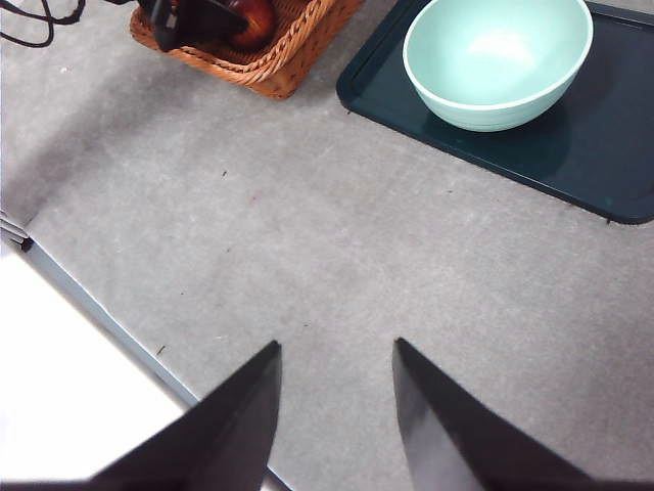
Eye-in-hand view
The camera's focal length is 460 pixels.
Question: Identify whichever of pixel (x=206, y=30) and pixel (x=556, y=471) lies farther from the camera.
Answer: Pixel (x=206, y=30) is deeper.

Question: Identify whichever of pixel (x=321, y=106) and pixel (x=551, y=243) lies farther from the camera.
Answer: Pixel (x=321, y=106) is deeper.

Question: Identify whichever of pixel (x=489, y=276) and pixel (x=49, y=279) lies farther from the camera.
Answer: Pixel (x=49, y=279) is deeper.

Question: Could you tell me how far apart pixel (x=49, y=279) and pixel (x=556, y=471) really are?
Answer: Estimated: 18.1 inches.

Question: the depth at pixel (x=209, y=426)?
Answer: The camera is 3.2 inches from pixel (x=209, y=426).

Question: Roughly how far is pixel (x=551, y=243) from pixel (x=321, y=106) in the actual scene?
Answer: ~8.8 inches

